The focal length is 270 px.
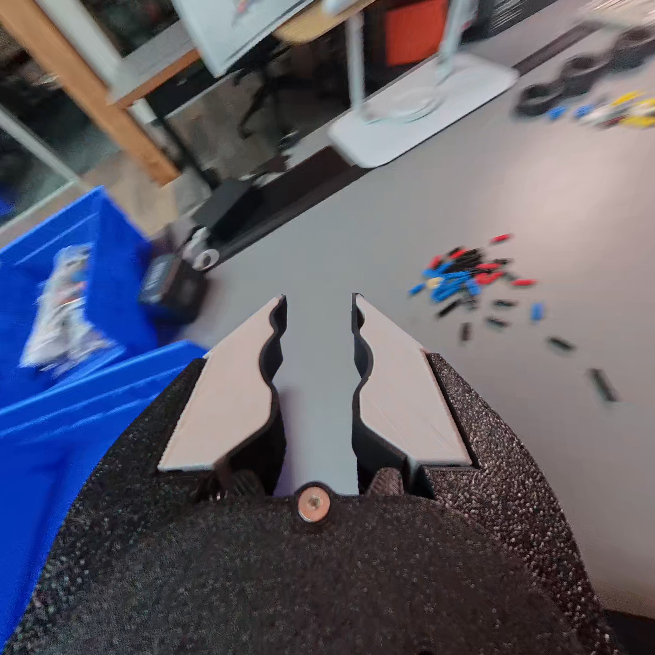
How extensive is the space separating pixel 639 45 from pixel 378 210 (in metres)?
0.315

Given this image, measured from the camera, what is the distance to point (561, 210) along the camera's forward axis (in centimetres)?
26.6

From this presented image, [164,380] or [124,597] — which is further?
[164,380]

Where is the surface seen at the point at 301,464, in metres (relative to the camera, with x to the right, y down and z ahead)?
(-0.023, 0.120, 0.241)

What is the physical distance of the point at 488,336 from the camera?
0.781ft

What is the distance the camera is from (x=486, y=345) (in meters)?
0.235

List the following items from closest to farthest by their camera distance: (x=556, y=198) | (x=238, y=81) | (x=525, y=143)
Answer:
(x=556, y=198) → (x=525, y=143) → (x=238, y=81)

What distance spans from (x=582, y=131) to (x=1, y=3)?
2513mm

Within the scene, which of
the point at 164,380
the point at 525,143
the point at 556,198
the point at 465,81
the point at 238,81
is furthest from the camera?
the point at 238,81

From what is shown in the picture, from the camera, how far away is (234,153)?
2.057 metres

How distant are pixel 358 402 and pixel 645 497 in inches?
8.67

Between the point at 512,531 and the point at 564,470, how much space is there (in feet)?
0.628

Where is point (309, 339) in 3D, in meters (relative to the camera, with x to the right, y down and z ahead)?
(-0.020, 0.013, 0.296)

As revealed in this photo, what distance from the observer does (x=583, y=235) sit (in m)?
0.249

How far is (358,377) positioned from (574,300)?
0.629ft

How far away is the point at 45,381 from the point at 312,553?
0.531m

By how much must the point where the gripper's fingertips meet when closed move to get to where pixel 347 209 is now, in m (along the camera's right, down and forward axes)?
(0.026, -0.143, 0.214)

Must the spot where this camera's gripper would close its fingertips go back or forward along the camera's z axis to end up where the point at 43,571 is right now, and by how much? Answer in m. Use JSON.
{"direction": "back", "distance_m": 0.104}

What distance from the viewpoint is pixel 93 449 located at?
0.319 m

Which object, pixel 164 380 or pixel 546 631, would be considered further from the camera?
pixel 164 380

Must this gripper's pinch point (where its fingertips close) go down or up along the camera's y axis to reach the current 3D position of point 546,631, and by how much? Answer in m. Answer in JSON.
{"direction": "down", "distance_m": 0.057}

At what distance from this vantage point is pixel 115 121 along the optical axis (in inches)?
70.34

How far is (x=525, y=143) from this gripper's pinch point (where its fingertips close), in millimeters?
343

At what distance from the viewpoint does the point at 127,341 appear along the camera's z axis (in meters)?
0.315

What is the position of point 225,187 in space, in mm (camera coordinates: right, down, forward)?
(-165, -227, 444)

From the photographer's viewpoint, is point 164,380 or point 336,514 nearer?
point 336,514

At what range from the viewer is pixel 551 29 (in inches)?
15.25
